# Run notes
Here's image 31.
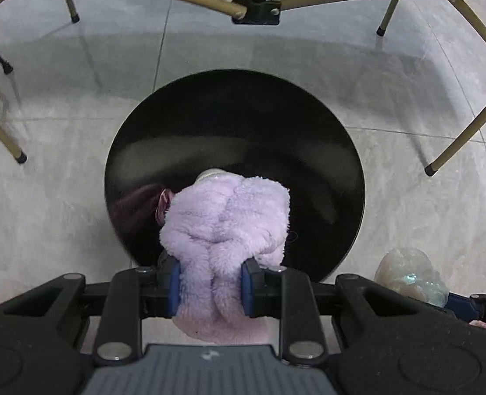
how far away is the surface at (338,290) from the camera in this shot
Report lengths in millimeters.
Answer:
approx. 97 millimeters
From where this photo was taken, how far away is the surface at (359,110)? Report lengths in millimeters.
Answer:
approx. 652 millimeters
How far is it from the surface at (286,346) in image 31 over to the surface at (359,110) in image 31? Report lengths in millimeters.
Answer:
approx. 670 millimeters
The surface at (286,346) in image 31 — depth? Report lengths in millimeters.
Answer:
approx. 64 millimeters
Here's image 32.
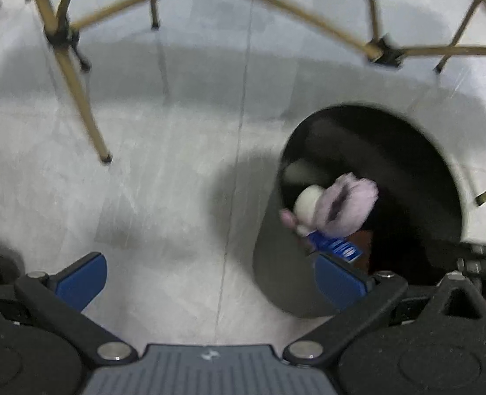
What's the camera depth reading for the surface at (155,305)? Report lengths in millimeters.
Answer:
approx. 499 millimeters
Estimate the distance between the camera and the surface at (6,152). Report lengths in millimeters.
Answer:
approx. 587 millimeters
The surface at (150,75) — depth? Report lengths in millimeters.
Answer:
approx. 697 millimeters
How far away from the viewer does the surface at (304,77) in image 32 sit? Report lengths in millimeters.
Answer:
approx. 729 millimeters
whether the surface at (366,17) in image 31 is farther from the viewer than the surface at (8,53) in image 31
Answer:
yes
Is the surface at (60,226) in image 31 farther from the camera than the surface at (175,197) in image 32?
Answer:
no
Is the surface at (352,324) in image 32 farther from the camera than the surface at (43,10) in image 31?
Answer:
no
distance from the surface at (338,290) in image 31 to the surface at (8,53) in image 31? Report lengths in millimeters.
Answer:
approx. 924 millimeters
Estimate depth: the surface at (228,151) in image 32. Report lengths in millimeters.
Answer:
approx. 629 millimeters
